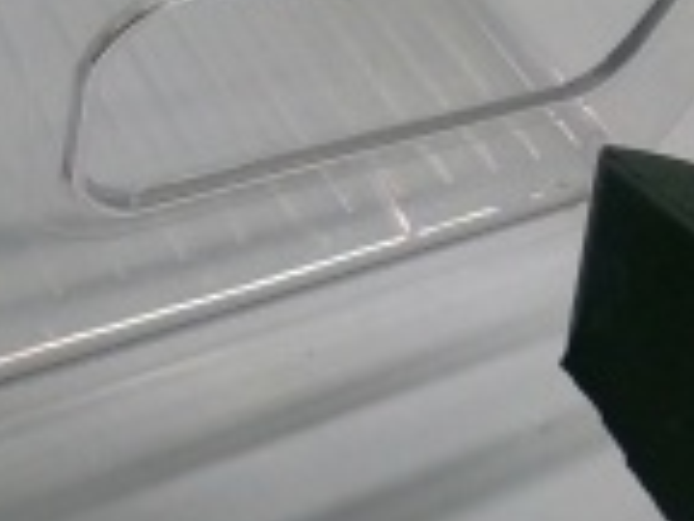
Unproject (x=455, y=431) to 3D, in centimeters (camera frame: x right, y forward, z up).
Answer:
(1.6, 16.0, -2.6)

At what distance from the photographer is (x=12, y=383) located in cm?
14.0

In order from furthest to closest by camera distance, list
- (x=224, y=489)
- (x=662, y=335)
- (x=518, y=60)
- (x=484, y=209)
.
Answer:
(x=518, y=60) > (x=484, y=209) > (x=224, y=489) > (x=662, y=335)

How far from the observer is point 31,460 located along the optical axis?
0.135 metres

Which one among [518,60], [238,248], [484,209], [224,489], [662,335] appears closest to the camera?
[662,335]

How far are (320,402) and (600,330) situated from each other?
56 mm

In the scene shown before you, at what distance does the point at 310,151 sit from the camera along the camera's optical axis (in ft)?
0.577

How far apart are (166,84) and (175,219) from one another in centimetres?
3.0

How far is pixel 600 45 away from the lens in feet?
0.745

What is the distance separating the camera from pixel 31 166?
107 mm

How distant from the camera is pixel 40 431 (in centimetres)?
13.8

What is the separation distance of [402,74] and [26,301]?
88mm

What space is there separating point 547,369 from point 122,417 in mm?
70

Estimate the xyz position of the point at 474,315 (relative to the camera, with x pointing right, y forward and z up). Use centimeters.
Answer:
(2.0, 17.4, -0.9)

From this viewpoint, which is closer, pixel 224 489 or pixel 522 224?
pixel 224 489

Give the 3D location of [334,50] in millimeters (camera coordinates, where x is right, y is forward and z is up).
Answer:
(-3, 200, 40)

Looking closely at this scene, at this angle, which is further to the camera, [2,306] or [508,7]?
[508,7]

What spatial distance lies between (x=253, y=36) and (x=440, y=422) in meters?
0.082

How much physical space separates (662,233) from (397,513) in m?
0.066

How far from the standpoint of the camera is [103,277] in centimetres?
15.4

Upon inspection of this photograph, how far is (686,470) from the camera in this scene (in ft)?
0.319

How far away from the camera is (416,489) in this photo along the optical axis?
0.498 ft
